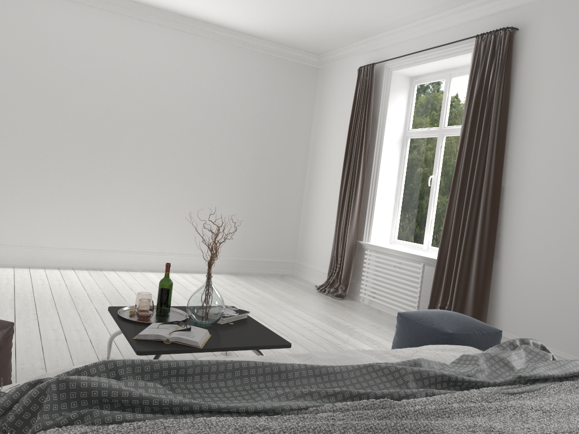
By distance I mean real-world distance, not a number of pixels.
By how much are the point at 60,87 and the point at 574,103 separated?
16.1 ft

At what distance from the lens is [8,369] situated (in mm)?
2254

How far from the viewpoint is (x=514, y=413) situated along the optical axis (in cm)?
141

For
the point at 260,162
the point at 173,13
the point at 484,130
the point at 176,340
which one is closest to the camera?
the point at 176,340

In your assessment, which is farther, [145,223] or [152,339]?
[145,223]

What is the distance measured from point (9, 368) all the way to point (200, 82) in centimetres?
452

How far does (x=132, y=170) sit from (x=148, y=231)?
0.74 metres

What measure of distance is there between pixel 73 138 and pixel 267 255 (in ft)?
9.21

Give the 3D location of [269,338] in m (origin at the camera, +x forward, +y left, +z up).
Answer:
(2.72, 0.11, -0.66)

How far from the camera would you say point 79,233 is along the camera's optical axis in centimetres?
563

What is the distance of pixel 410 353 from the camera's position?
2041 mm

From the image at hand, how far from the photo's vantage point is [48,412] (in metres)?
1.07

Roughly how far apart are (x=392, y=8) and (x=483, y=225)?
2307mm

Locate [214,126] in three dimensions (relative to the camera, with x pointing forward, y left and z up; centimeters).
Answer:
(626, 94, 113)

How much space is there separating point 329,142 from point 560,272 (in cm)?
347

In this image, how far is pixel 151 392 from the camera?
1.20 meters

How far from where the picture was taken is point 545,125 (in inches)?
153

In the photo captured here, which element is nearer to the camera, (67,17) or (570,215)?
(570,215)

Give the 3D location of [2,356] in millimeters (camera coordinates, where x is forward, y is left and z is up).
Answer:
(2178, 1247, -606)

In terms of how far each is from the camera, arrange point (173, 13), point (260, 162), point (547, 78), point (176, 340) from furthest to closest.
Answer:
point (260, 162) → point (173, 13) → point (547, 78) → point (176, 340)

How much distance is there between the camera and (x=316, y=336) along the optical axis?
4.03 m

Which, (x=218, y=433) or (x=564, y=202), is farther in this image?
(x=564, y=202)

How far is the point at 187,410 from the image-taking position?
121 cm
